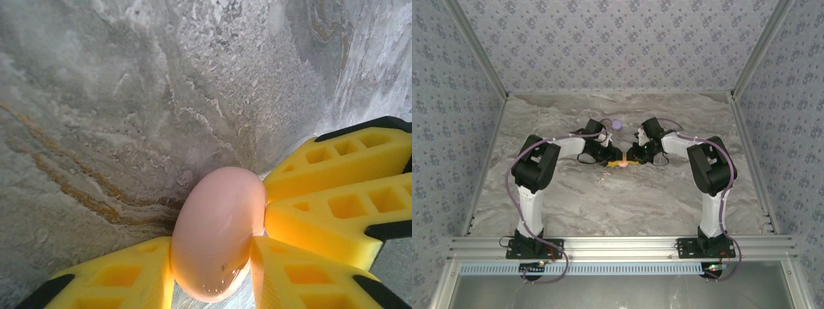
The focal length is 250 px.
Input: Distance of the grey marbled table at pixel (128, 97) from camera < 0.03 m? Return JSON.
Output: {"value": false}
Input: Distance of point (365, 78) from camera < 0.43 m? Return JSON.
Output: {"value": true}
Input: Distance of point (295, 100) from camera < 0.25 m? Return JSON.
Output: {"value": true}
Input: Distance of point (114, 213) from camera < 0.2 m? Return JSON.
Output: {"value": true}
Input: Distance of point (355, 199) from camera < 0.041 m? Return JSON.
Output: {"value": false}
